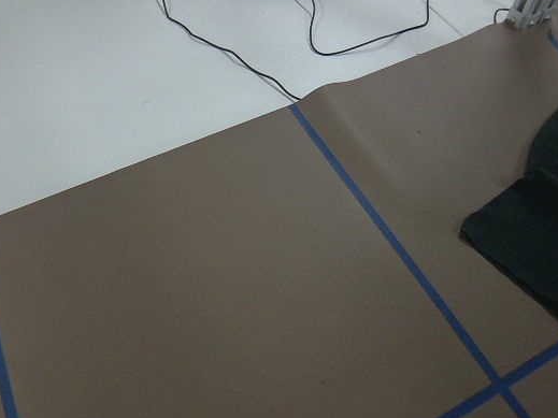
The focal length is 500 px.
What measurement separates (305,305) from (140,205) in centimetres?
21.8

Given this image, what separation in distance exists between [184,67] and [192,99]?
0.08m

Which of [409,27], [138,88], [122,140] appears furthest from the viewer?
[409,27]

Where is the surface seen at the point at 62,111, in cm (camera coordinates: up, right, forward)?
(15.3, -33.7, 77.8)

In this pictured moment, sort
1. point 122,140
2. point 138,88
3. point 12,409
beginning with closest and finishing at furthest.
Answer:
1. point 12,409
2. point 122,140
3. point 138,88

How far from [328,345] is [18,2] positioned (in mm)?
859

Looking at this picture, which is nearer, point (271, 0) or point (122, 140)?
point (122, 140)

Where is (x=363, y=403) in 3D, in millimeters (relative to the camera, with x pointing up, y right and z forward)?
(-176, 77, 453)

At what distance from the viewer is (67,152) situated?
73.5 centimetres

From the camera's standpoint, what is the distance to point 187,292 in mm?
508

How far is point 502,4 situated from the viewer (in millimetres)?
943

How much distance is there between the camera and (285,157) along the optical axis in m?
0.60

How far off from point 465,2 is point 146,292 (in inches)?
31.74

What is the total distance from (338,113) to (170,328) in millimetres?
337

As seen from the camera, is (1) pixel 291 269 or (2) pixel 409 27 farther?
(2) pixel 409 27

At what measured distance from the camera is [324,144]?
61.4 cm

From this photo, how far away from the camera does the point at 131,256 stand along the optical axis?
0.53 meters

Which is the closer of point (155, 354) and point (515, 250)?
point (155, 354)

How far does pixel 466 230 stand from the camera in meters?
0.55

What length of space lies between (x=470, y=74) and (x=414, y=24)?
0.27 m

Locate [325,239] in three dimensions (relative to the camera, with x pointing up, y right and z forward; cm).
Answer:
(-3.3, 5.0, 54.3)

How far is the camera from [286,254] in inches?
20.98

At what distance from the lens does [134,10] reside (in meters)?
0.92
